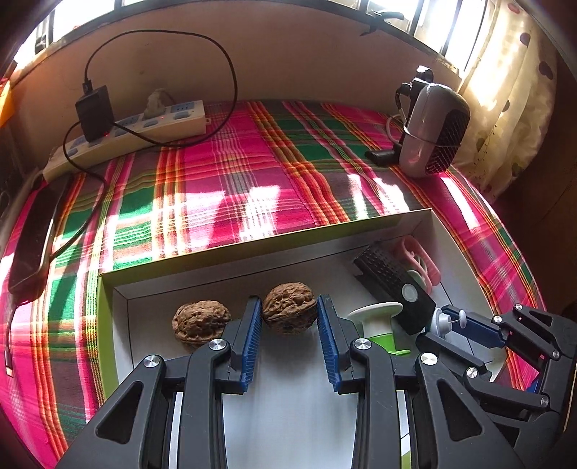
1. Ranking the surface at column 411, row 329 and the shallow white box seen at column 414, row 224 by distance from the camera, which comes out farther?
shallow white box seen at column 414, row 224
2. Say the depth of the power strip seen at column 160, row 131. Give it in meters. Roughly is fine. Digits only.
0.21
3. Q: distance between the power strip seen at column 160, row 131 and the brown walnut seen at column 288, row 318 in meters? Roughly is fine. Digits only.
0.25
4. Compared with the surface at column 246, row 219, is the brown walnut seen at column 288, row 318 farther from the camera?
no
